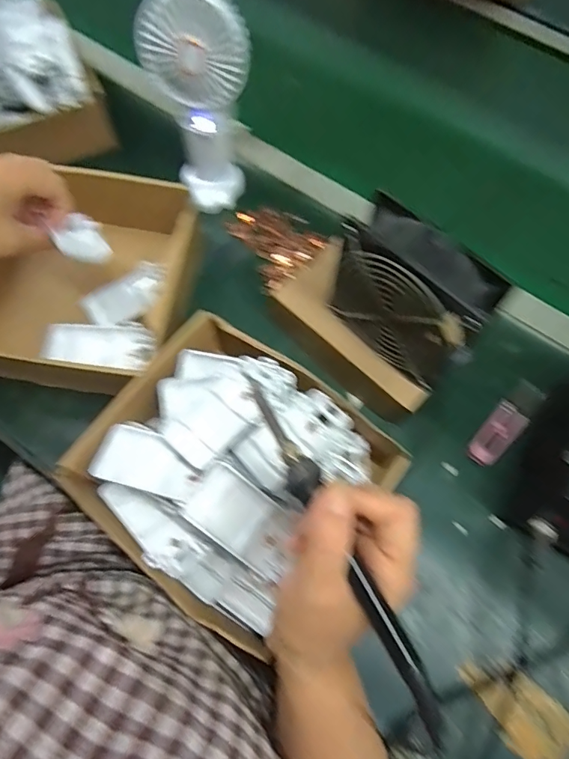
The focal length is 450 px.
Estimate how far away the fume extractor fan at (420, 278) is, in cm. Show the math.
Edge pixels: (342, 224), (484, 326)
Physical size ≈ 13.6 cm
Apparent size = sqrt((484 - 342)^2 + (326 - 224)^2) = 175 px
Distance = focal length * physical size / apparent size = 450 * 13.6 / 175 = 35.0 cm
